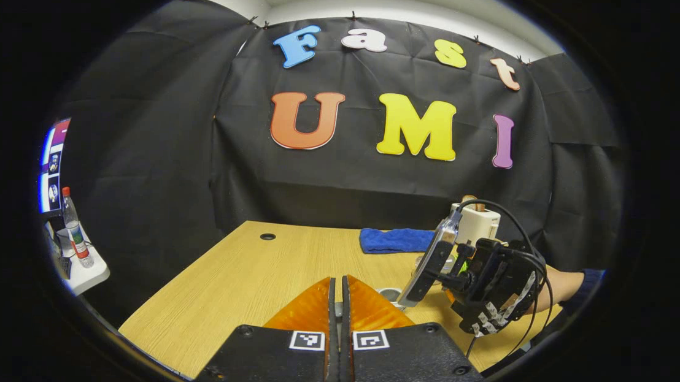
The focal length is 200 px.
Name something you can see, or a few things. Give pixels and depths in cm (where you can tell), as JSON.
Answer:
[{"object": "small white side shelf", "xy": [88, 274]}, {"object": "capped spare bottle", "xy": [75, 228]}, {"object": "light wooden table", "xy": [262, 268], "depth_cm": 41.4}, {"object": "folded blue cloth", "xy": [396, 240], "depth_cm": 61.8}]

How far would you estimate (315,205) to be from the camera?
767mm

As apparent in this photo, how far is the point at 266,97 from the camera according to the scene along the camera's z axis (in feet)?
2.47

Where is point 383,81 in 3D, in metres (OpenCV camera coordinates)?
(0.194, -0.554, 0.735)

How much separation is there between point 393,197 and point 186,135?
0.88 metres

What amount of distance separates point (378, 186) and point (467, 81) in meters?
0.80

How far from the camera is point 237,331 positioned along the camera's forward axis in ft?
0.18

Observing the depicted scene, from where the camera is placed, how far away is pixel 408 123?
73.3 centimetres

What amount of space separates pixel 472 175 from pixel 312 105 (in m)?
0.77

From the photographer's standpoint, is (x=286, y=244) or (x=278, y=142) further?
(x=278, y=142)

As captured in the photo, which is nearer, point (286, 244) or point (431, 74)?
point (286, 244)

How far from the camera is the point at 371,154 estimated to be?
751 mm

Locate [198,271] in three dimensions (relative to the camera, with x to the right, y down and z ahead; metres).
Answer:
(-0.322, 0.205, 0.323)

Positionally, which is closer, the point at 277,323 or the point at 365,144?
the point at 277,323

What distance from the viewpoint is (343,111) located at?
2.473ft

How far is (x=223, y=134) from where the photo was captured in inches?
28.66

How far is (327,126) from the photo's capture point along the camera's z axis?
75.7 cm

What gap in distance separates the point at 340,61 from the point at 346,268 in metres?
0.97
